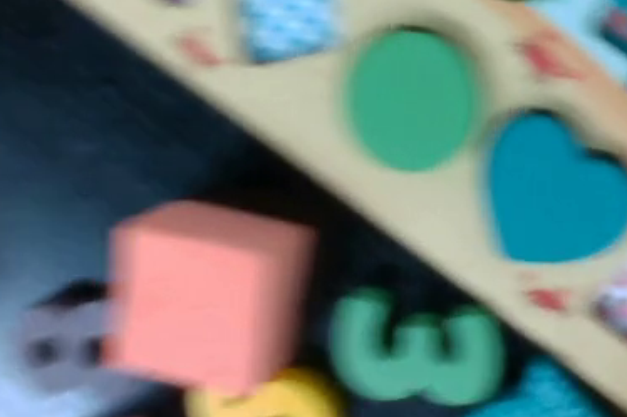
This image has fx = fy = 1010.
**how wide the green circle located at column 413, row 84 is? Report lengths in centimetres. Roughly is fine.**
3

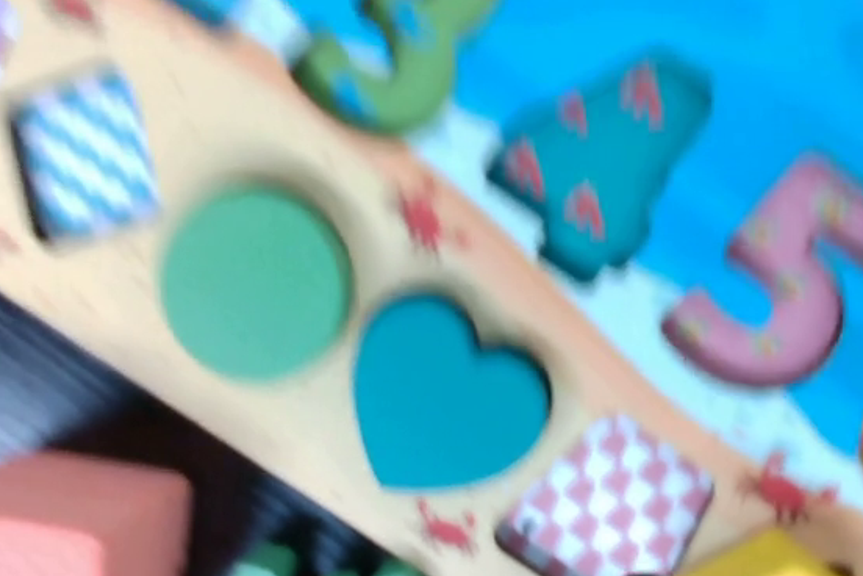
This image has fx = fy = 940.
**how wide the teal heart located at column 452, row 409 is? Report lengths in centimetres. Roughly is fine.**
3

